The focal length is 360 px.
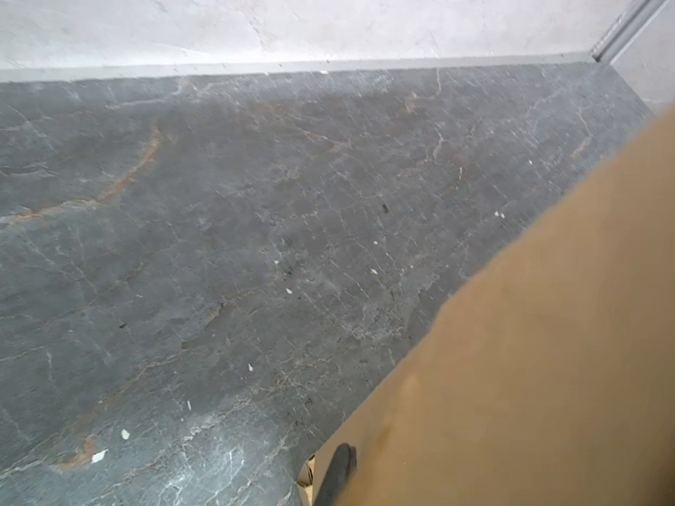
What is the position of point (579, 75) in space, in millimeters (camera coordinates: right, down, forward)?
(404, -276, 574)

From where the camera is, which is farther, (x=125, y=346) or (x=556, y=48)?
(x=556, y=48)

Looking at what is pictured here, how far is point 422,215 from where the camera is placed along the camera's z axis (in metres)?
0.34

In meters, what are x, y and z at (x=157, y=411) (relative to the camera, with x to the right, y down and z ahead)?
(-0.104, 0.087, 0.222)

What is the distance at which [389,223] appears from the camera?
328 millimetres

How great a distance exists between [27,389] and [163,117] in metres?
0.21

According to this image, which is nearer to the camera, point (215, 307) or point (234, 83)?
point (215, 307)

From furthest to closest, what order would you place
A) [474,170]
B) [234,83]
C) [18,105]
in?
[474,170] → [234,83] → [18,105]

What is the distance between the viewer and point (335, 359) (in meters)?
0.26

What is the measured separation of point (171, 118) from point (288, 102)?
10.8 centimetres

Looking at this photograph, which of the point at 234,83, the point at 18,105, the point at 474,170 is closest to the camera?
the point at 18,105

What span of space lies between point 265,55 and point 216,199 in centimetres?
18.7

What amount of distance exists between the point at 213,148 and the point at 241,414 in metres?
0.20

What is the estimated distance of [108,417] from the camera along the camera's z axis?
21.5 centimetres

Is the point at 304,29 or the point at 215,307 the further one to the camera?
the point at 304,29

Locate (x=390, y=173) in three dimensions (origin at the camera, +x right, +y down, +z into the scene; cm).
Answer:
(5.4, -7.4, 35.8)

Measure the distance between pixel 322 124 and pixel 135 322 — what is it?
231 mm

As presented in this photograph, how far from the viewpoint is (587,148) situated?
478 mm

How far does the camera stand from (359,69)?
0.42 m

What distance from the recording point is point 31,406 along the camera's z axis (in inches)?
8.29

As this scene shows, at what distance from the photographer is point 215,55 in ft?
1.23

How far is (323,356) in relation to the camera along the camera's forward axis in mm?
258

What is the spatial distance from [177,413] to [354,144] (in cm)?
26.1
